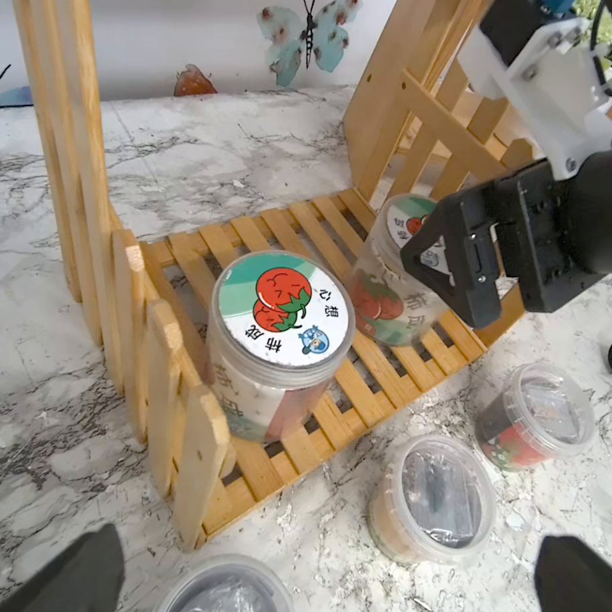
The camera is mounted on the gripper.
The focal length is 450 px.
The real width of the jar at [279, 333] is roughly 7.5cm.
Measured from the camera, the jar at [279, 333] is 24.0cm away.
